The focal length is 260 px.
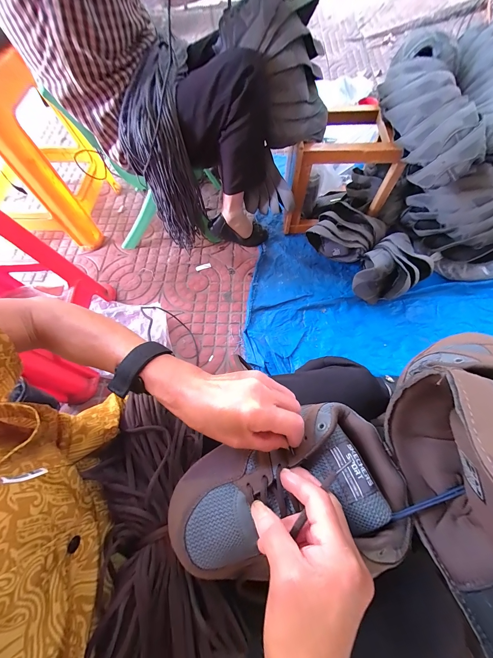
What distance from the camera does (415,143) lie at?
0.625 meters

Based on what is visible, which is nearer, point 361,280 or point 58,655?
point 58,655

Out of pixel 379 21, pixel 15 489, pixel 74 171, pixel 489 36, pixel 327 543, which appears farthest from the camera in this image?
pixel 379 21

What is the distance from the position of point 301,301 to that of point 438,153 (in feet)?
1.589

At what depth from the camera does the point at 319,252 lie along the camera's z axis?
93.1cm

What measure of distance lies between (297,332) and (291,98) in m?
0.598

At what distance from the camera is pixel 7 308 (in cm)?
25.7

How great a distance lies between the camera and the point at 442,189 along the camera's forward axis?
2.364 ft

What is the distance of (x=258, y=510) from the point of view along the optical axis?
0.644 feet

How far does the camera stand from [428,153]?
0.609 m

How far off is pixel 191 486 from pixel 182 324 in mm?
625

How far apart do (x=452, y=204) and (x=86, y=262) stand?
1.180 m

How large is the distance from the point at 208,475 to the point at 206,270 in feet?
2.498

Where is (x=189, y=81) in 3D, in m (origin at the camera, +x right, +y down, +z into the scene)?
(-0.131, -0.568, 0.585)

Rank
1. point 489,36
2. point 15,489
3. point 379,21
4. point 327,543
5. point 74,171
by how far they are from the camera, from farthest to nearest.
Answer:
point 379,21
point 74,171
point 489,36
point 15,489
point 327,543

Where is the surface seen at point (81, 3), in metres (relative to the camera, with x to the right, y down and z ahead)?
(-0.278, -0.547, 0.428)

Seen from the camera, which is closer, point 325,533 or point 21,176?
point 325,533

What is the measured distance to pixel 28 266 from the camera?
29.43 inches

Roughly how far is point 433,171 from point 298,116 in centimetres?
36.0

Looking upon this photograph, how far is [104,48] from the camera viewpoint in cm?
47.3

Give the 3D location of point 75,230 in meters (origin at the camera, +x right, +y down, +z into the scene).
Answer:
(-0.594, -0.342, 0.885)

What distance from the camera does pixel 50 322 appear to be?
255 millimetres

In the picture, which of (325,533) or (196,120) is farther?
(196,120)
